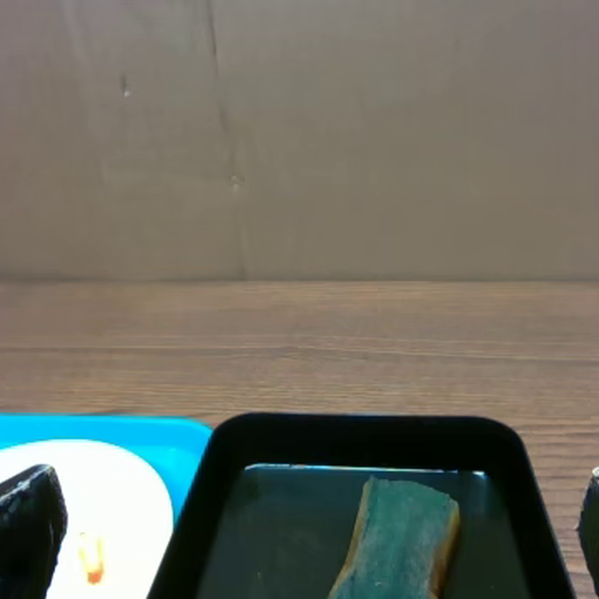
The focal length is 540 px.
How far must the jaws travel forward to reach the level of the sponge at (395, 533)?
130 mm
